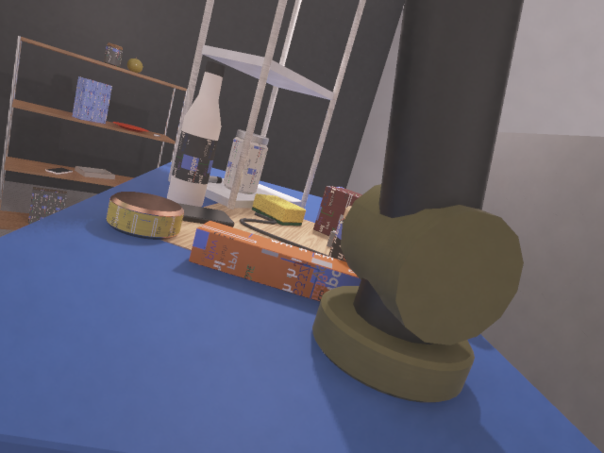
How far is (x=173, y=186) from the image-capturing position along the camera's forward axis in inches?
26.30

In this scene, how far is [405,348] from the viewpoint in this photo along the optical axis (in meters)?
0.30

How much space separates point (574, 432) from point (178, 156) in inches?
23.86

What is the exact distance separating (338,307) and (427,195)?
122 mm

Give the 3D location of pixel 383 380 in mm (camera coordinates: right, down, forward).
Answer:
(60, 114, 297)

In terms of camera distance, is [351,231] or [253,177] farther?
[253,177]

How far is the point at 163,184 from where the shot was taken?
77.7 cm

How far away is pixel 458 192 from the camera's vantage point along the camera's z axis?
0.29m

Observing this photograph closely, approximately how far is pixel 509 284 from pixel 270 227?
435 mm

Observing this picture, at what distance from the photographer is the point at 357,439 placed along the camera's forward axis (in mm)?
247

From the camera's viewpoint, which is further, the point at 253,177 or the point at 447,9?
the point at 253,177

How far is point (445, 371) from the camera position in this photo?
0.976ft

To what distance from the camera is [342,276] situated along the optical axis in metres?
0.43

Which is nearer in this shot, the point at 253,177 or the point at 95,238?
the point at 95,238

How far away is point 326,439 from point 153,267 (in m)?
0.24

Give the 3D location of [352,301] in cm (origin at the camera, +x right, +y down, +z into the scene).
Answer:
(4.6, 6.9, 36.8)

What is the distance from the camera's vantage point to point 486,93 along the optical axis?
0.892ft
